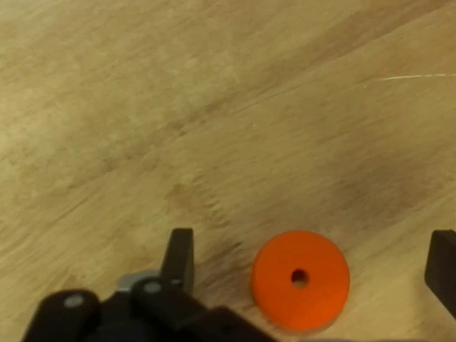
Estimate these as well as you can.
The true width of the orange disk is 3.7 cm.
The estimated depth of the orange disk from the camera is 17.1 cm.
